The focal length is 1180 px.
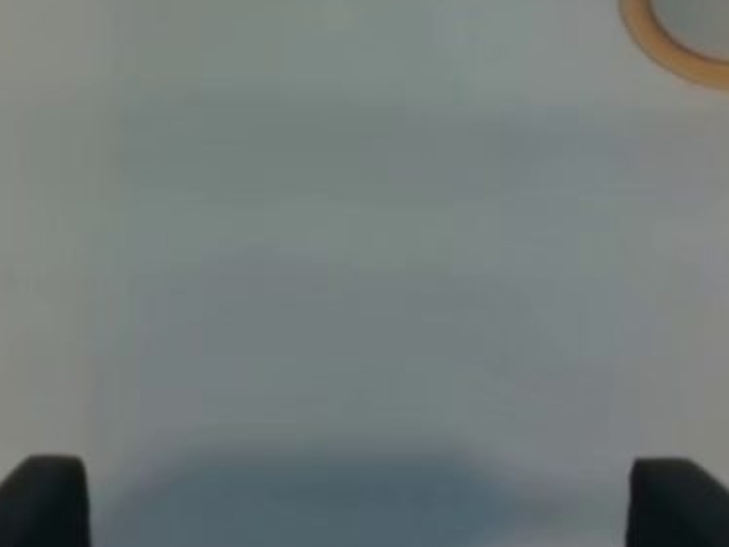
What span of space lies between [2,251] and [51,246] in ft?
0.047

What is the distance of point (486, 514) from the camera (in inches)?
12.78

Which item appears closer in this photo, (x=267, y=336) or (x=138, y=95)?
(x=267, y=336)

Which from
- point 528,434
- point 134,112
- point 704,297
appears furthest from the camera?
point 134,112

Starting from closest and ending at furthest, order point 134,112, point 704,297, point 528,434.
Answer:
point 528,434 < point 704,297 < point 134,112

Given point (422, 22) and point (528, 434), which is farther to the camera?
point (422, 22)

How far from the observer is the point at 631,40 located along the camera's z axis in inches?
16.08

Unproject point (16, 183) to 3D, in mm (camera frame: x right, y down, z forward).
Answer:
(-109, -28, 370)

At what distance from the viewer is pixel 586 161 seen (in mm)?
383

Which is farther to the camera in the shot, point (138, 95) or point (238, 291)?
point (138, 95)

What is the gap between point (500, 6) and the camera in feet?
1.358

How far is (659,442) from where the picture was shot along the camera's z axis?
1.104ft

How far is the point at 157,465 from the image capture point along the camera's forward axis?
327 millimetres

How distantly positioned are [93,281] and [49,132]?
0.190ft

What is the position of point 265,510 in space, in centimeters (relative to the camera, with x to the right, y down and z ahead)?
(-2.7, 6.3, 32.2)

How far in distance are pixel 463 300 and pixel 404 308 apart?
1.8 cm

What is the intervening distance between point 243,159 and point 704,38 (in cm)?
15.6

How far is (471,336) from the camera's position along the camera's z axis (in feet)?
1.149

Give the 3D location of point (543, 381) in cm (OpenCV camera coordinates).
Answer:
(5.1, 3.1, 34.4)

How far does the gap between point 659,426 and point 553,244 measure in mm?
64

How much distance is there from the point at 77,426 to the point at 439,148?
0.142m

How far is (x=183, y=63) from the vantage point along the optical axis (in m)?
0.396

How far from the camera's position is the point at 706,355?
35.0cm
